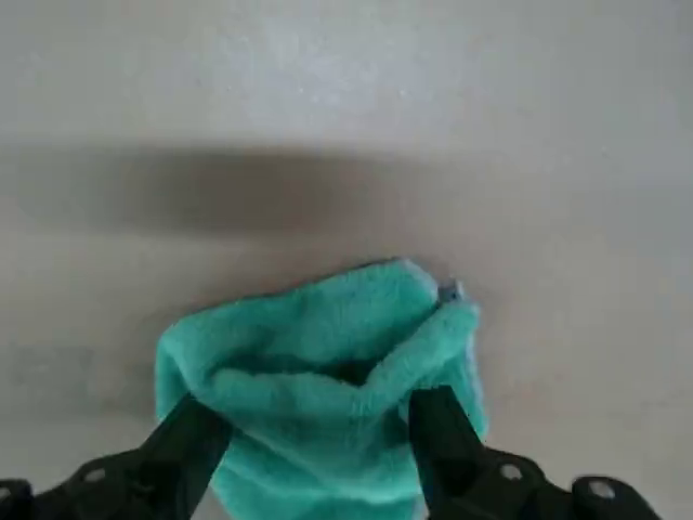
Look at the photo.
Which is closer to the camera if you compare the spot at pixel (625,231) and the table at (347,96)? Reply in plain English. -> Of the two, the spot at pixel (625,231) and the table at (347,96), the one nearest the camera is the table at (347,96).
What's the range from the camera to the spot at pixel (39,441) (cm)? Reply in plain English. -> The z-distance from the camera to the spot at pixel (39,441) is 17.7 cm.
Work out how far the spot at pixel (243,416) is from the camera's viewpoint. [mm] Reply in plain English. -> Relative to the camera, the spot at pixel (243,416) sits at a depth of 129 mm.
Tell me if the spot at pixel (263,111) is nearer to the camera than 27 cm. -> yes
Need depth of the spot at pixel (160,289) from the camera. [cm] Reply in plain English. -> Along the camera's viewing axis, the spot at pixel (160,289) is 16.2 cm out.
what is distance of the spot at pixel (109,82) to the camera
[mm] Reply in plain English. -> The camera is separated from the spot at pixel (109,82) by 138 mm.
